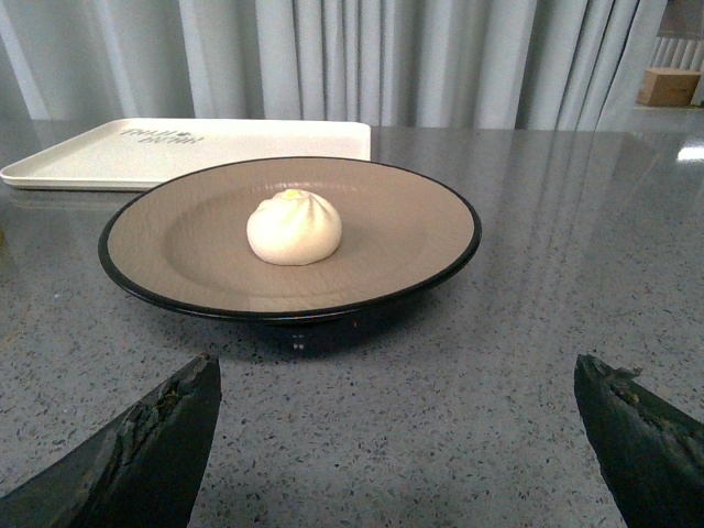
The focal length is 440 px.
Q: Tell me the distance between the camera and the point at (520, 97). Give it in centimetres. Tell me briefly.
A: 69.7 cm or so.
Q: What distance is the point at (505, 145) from the camera at? Give it in centimetres. Tell me briefly.
A: About 61.5 cm.
Q: Estimate the distance between the camera and the point at (488, 112). Give it in centimetres. Tell me briefly.
A: The depth is 69.6 cm.
Q: What's the straight distance from the point at (64, 256) over to the point at (239, 477)? Give it in centimetres. Tell me briefly.
A: 24.5 cm or so.
Q: For this image, determine the depth of the point at (64, 256). Give it in centimetres. Tell me briefly.
A: 32.2 cm.
Q: How far from the camera would you say the point at (101, 389) is? Give it in centimetres. Tell me briefly.
A: I'd estimate 21.0 cm.
